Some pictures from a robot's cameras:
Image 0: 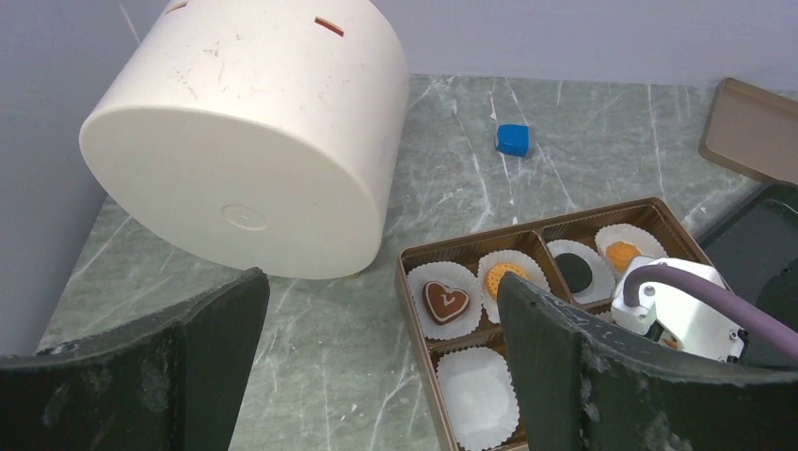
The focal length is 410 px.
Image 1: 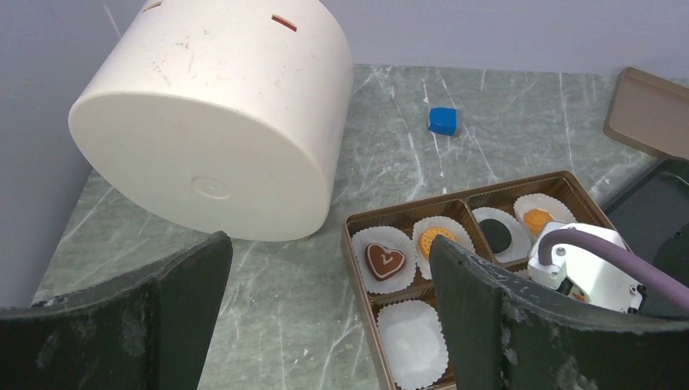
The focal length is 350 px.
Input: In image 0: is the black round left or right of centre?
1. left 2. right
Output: 2.
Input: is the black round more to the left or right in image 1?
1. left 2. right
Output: 2.
